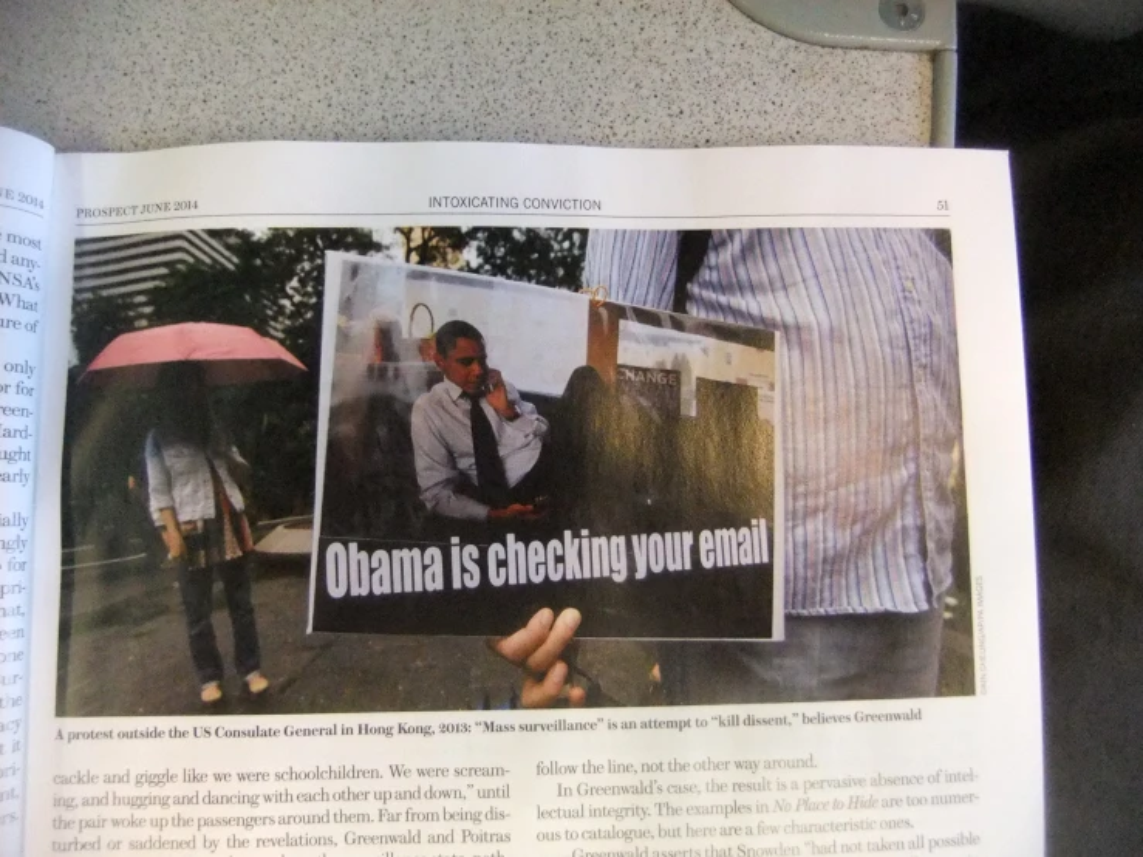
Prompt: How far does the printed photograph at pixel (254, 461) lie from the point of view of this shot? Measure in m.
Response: 0.20m.

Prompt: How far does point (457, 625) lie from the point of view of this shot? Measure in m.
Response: 0.20m.

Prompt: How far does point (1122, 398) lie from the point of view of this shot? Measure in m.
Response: 0.20m.

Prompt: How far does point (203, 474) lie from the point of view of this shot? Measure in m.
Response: 0.20m.

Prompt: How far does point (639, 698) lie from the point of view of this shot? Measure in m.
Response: 0.20m.

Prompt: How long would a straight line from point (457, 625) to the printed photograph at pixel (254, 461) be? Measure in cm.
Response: 5cm.

